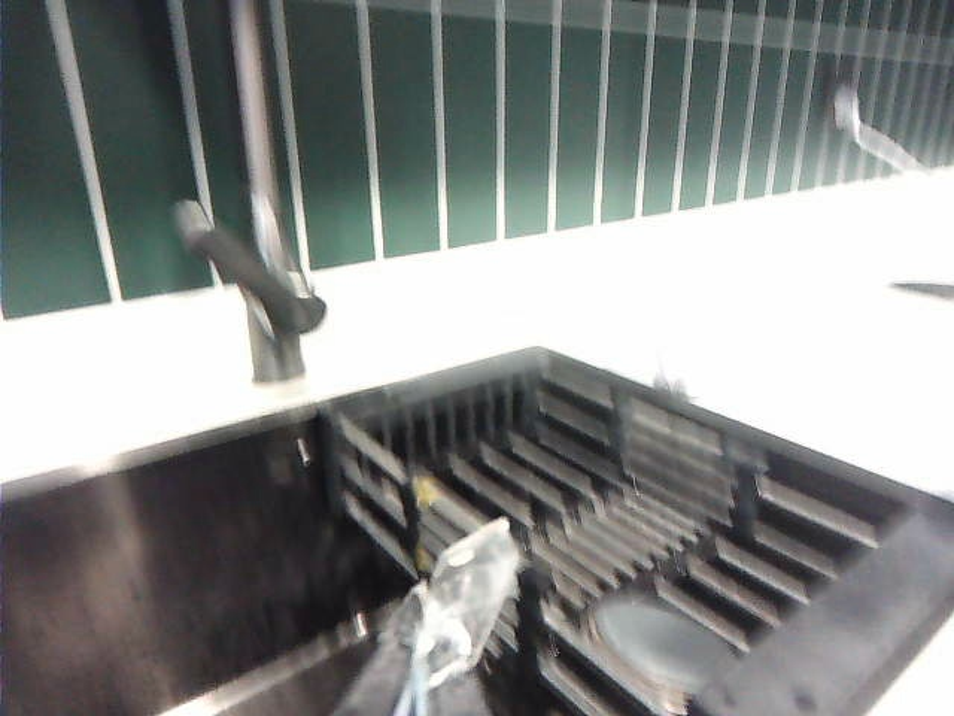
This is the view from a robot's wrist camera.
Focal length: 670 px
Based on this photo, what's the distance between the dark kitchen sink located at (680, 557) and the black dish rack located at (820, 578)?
83 millimetres
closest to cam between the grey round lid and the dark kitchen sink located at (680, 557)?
The grey round lid
